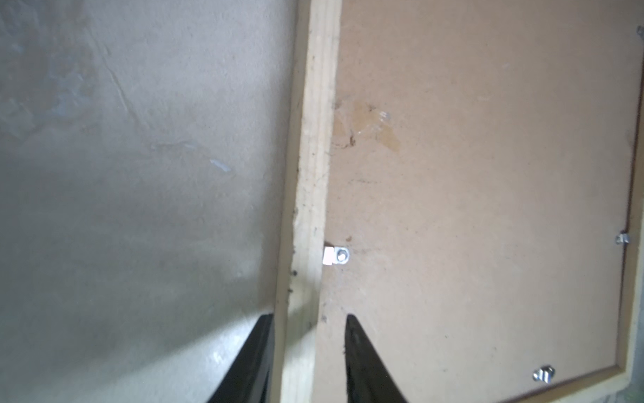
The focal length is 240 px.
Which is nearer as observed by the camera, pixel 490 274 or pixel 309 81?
pixel 309 81

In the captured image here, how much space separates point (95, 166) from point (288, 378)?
11.2 centimetres

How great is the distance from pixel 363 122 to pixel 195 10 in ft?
0.30

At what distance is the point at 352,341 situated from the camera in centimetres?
8.0

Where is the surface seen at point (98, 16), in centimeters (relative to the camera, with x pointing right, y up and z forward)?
(-8.7, 6.7, 8.4)

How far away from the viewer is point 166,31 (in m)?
0.09

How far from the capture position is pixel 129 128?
0.09m

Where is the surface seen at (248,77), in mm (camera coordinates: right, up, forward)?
(-34, 54, 106)

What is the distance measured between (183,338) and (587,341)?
32.0cm

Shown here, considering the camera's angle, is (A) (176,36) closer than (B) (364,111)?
Yes

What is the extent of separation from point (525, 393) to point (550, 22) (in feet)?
0.86

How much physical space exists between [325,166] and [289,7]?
0.249ft

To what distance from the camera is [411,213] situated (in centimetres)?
14.2

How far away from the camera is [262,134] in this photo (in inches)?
4.34

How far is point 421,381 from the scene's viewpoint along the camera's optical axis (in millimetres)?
152

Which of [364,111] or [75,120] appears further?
[364,111]

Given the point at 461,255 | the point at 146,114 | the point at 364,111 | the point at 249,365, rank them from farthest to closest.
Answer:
the point at 461,255 → the point at 364,111 → the point at 146,114 → the point at 249,365

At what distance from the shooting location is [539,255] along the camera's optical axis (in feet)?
0.63

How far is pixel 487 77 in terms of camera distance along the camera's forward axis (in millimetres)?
162

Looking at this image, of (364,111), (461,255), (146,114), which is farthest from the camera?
(461,255)

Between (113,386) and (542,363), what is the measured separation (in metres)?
0.28

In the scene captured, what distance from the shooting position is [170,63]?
0.309ft

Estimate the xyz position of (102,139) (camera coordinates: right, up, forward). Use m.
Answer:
(-0.087, 0.023, 0.088)
